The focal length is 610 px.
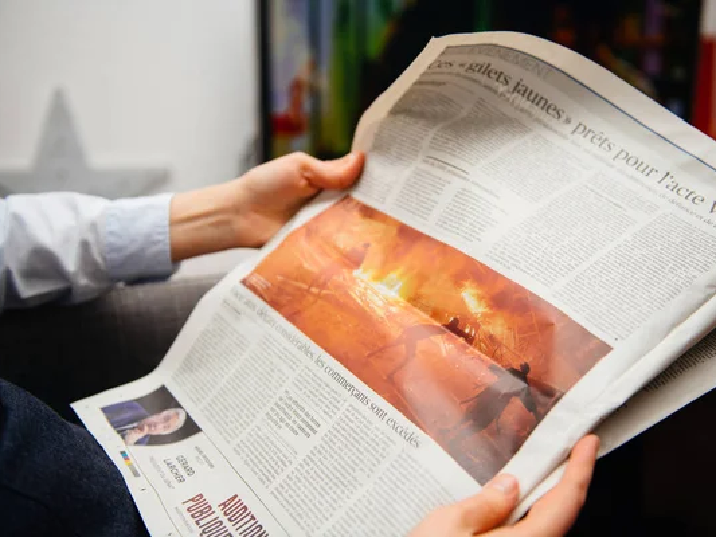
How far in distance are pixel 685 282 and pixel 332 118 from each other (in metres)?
0.94

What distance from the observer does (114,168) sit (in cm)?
119

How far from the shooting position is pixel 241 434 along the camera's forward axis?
434mm

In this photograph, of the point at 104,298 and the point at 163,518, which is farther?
the point at 104,298

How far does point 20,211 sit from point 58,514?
332mm

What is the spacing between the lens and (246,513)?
38cm

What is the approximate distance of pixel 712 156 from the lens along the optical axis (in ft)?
1.29

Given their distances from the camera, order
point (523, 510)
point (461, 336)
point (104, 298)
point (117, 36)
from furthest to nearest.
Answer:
1. point (117, 36)
2. point (104, 298)
3. point (461, 336)
4. point (523, 510)

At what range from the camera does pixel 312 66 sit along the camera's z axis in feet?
3.89

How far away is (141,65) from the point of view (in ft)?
3.85

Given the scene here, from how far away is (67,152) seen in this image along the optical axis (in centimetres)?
117

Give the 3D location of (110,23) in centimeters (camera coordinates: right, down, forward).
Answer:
(-46, -46, 114)

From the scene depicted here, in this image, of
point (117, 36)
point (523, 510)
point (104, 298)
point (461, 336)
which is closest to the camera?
point (523, 510)

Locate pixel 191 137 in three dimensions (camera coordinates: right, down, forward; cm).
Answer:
(-34, -27, 124)

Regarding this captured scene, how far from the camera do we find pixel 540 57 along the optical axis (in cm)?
46

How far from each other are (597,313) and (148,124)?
1054 millimetres

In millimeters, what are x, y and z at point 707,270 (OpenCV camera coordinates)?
(209, 1, 357)

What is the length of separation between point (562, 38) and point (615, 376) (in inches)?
40.6

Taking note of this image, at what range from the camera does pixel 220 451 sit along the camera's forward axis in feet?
1.42

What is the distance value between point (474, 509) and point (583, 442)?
72mm

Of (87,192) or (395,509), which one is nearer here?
(395,509)

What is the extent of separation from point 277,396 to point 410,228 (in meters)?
0.16
